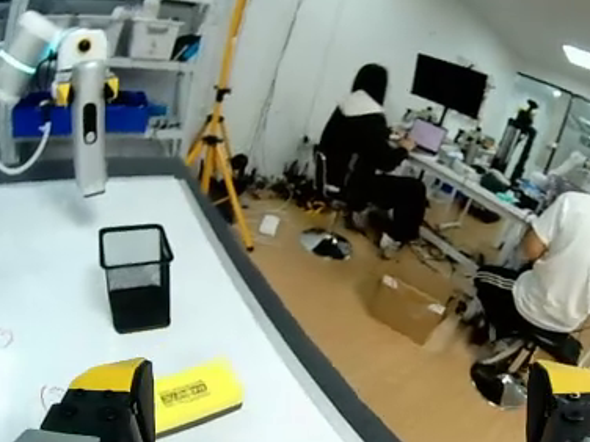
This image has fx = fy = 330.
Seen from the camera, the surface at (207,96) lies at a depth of 233 cm.
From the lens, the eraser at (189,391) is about 26 cm away.
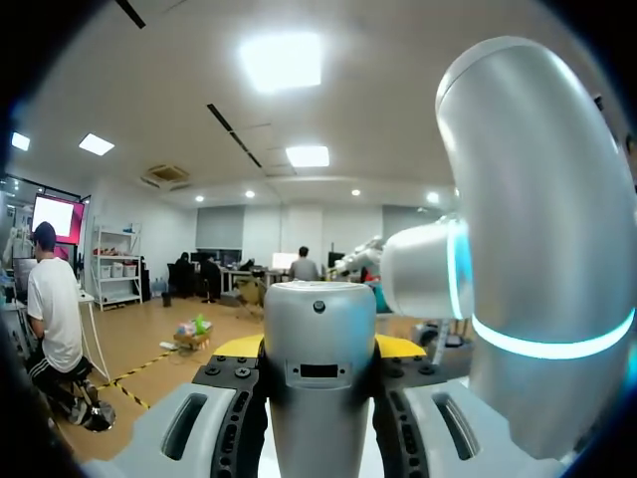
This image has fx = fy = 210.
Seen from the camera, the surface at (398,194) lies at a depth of 435 cm.
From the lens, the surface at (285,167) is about 338 cm away.
